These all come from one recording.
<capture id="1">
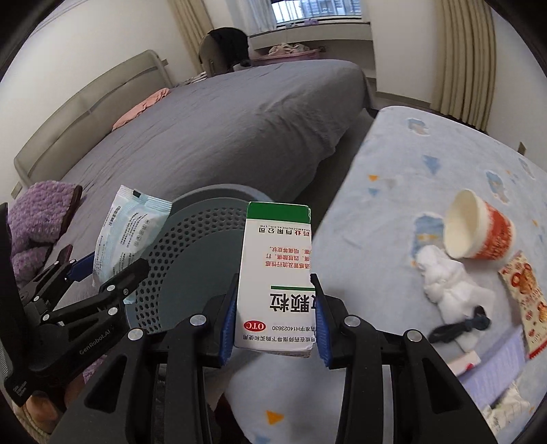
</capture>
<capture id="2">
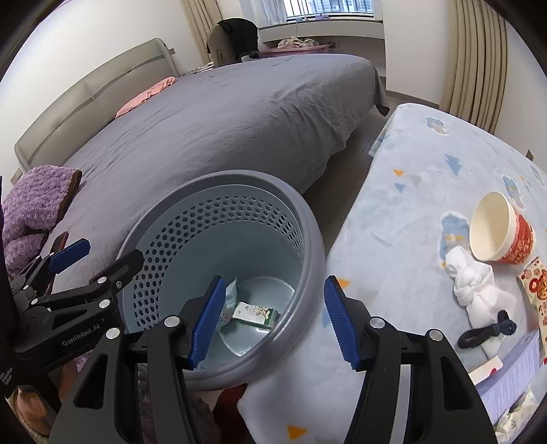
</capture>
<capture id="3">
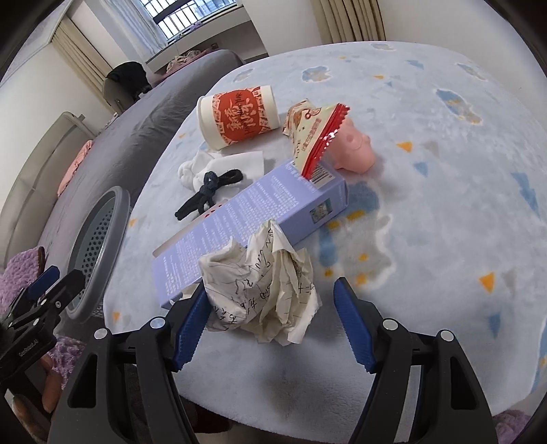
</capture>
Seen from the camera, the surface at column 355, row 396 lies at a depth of 8.9 centimetres.
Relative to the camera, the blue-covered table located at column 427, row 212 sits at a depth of 12.2 centimetres.
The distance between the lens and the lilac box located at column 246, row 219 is 13.3 centimetres.
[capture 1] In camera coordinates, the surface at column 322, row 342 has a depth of 7.3 centimetres.
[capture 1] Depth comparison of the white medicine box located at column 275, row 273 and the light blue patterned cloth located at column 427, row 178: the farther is the light blue patterned cloth.
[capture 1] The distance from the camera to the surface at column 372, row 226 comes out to 22.1 centimetres.
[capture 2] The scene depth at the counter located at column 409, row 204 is 20.5 centimetres.
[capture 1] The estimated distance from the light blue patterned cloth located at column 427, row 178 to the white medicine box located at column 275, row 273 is 28.4 centimetres.
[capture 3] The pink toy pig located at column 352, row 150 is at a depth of 14.1 centimetres.
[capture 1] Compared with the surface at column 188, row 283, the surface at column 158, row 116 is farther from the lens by 42.0 centimetres.
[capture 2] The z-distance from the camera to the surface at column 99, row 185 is 36.6 centimetres.
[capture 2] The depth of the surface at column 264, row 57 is 166.9 centimetres.
